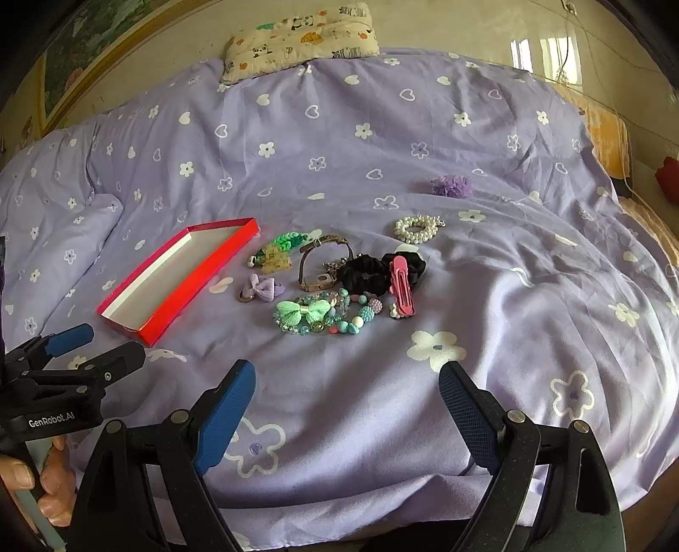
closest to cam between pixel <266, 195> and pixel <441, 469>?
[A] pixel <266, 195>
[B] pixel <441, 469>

B

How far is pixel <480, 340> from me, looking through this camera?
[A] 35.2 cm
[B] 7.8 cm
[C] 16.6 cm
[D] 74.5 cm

C

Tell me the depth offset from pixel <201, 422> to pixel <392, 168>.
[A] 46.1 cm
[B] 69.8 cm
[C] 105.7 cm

A

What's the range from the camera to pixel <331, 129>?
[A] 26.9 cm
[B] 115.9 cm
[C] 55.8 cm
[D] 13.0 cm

C

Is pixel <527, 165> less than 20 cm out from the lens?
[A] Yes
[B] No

B

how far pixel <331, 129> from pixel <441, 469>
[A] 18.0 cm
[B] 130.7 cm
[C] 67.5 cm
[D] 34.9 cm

C

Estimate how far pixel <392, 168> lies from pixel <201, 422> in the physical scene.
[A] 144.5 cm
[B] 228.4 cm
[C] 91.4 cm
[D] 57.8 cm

D

